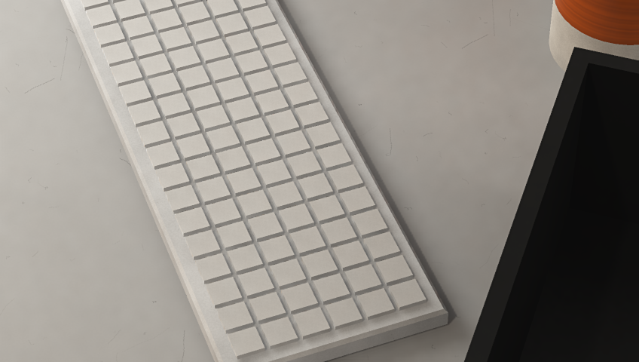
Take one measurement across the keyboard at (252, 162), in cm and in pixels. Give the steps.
True size ≈ 13.3 cm
Opposite edges: (148, 207), (345, 123)
Size in pixels = √((345 - 148)² + (207 - 123)²) = 214 px
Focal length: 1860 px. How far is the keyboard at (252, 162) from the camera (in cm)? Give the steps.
Depth = focal length · true size / size in pixels = 1860 · 13.3 / 214 = 115.6 cm
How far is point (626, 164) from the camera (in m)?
1.058
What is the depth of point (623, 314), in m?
1.043
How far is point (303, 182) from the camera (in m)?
1.096
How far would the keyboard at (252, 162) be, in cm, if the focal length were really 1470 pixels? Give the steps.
Depth = focal length · true size / size in pixels = 1470 · 13.3 / 214 = 91.4 cm
